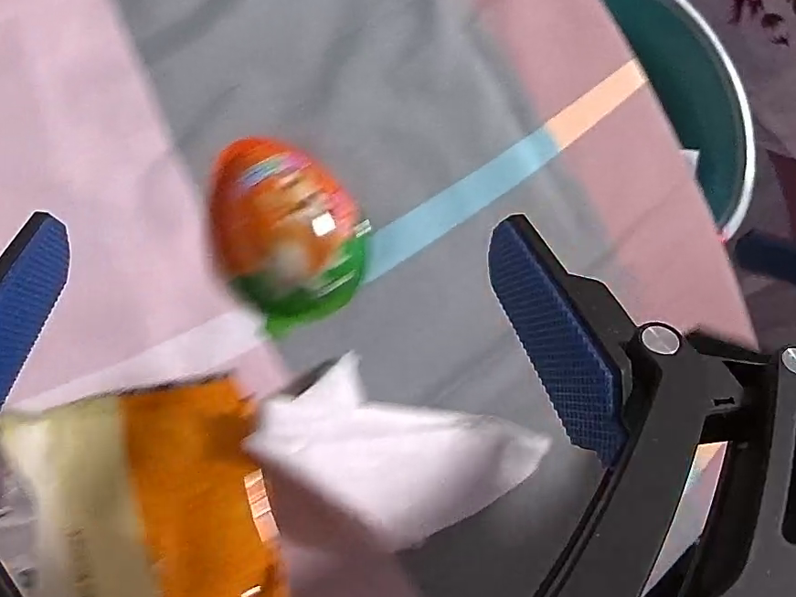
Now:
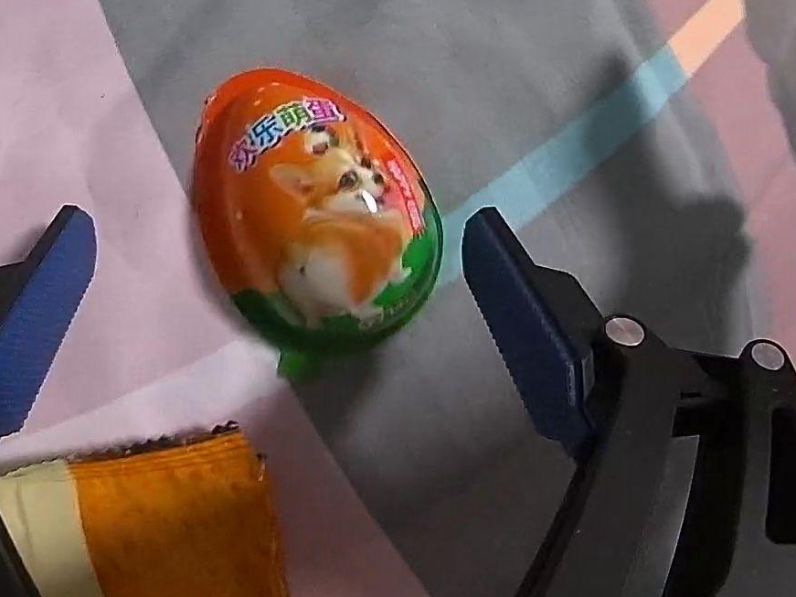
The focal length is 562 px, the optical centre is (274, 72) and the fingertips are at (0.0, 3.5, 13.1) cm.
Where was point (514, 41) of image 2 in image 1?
[425, 124]
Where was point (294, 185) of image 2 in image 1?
[269, 207]
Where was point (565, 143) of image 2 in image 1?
[456, 194]
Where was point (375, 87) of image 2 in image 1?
[327, 151]
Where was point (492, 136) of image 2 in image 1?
[404, 186]
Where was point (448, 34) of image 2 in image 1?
[378, 118]
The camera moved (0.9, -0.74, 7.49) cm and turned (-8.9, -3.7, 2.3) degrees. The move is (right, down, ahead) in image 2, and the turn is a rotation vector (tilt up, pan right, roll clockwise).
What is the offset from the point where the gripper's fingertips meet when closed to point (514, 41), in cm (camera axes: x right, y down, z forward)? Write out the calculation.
Match in image 1: (425, 124)
Lens distortion: too large to triangulate
Estimated depth ≈ 14.7 cm
Right of the camera ≈ 6.7 cm
Down from the camera ≈ -0.9 cm
From the fingertips = (right, down, depth) - fingertips = (6.7, -0.9, 14.7) - (0.0, 3.5, 13.1) = (6.7, -4.4, 1.6) cm
Between the fingers? no
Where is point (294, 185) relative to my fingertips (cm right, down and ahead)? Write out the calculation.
Match in image 1: (269, 207)
Lens distortion: small
Corrected for the turn = (269, 207) rotated by (8.9, 3.7, -2.3) degrees = (309, 117)
Shift in y = 117 - 185 = -68 px
Pixels from centre = 117 - 72 = 45 px
Depth = (focal length · move down - pixels from centre · move ahead) / shift = (562 · (-0.74) - 45 · 7.49) / (-68) = (-415.88 - 337.05) / (-68) = -752.93 / (-68) = 11.1 cm
Right of the camera = (x - centre x) · depth / focal length = (294 - 274) · 11.1 / 562 = 0.4 cm
Down from the camera = (y - centre y) · depth / focal length = (185 - 72) · 11.1 / 562 = 2.2 cm
From the fingertips = (right, down, depth) - fingertips = (0.4, 2.2, 11.1) - (0.0, 3.5, 13.1) = (0.4, -1.3, -2.0) cm
Between the fingers? maybe
